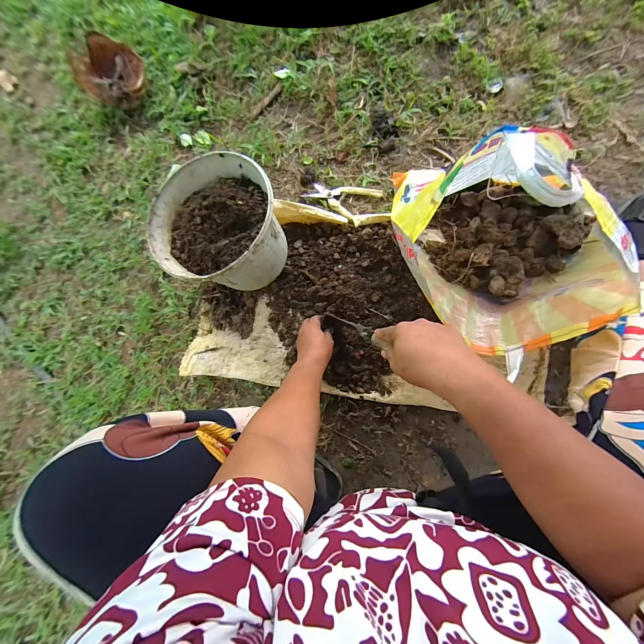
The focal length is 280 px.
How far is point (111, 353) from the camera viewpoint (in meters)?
0.667

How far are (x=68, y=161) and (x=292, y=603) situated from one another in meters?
1.059

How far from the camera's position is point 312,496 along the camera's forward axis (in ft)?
0.938

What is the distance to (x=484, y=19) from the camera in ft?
2.137

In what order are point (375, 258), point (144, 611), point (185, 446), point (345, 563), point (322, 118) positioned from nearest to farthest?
1. point (144, 611)
2. point (345, 563)
3. point (185, 446)
4. point (375, 258)
5. point (322, 118)

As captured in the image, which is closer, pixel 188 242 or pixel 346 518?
pixel 346 518

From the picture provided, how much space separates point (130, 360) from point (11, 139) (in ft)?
2.452

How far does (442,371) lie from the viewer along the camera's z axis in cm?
27.3

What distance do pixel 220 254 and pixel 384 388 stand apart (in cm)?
39.9

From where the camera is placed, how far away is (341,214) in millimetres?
630

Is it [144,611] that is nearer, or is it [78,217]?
[144,611]

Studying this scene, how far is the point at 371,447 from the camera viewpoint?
574 millimetres

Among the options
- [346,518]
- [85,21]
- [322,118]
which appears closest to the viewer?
[346,518]

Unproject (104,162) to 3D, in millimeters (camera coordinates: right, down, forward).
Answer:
(-586, -431, 762)

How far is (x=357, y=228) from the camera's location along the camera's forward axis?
62.1 cm

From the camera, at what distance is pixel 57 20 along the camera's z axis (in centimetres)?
82.0

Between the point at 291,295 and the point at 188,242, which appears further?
the point at 291,295

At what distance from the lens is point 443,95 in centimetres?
65.9

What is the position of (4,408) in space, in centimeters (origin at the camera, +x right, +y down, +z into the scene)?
(-78.3, 21.4, 69.6)

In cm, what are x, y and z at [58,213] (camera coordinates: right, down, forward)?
(-70.0, -28.8, 75.1)

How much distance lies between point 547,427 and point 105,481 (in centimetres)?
37.5

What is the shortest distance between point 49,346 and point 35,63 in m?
0.836

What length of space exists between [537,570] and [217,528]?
204 mm
